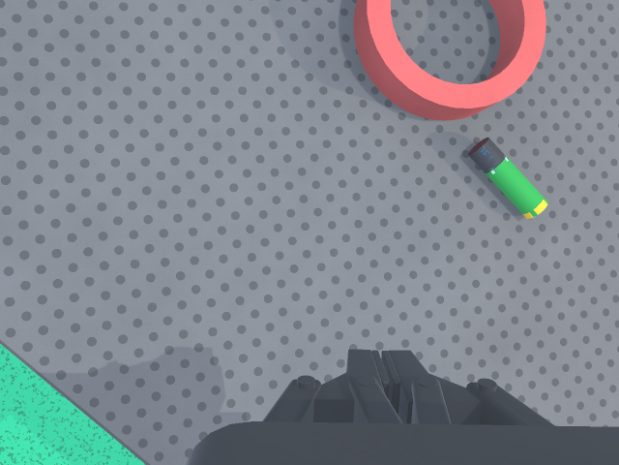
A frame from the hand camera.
The spot at (78, 3) and the battery at pixel (508, 178) are 10 inches apart.
The spot at (218, 424) and the spot at (512, 193) are 8 inches apart.
The spot at (344, 344) and the spot at (320, 151) are 4 inches apart.
The distance between the lens and the battery at pixel (508, 178) is 12 inches.
